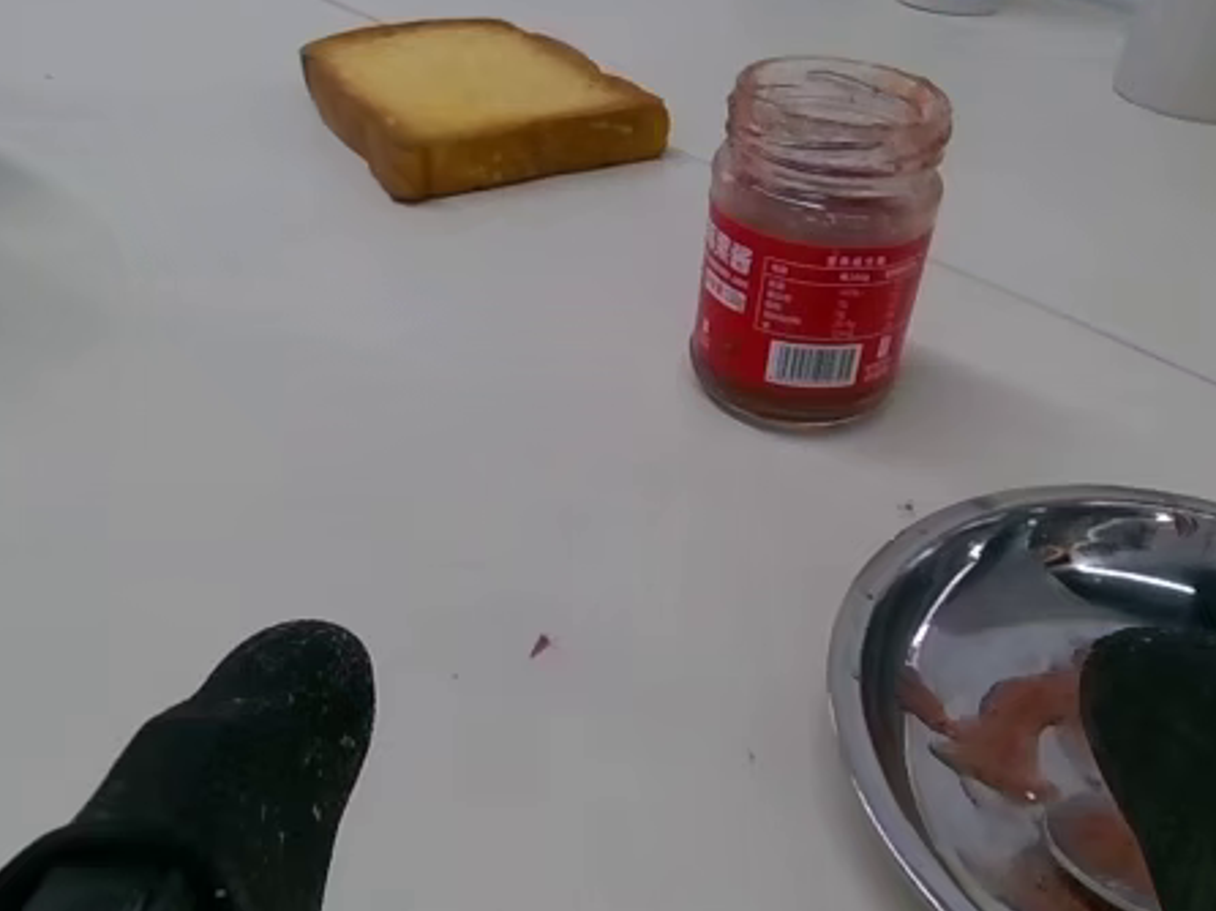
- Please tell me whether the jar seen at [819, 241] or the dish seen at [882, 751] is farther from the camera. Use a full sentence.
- Between the dish seen at [882, 751] and the jar seen at [819, 241], the one that lies farther from the camera is the jar.
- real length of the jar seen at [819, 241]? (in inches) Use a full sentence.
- The physical length of the jar seen at [819, 241] comes to roughly 3.6 inches.
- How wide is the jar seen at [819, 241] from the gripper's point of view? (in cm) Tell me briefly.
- The jar seen at [819, 241] is roughly 5.8 centimetres across.
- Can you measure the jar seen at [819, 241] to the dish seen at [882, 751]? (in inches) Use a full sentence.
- The real-world distance between the jar seen at [819, 241] and the dish seen at [882, 751] is approximately 5.3 inches.
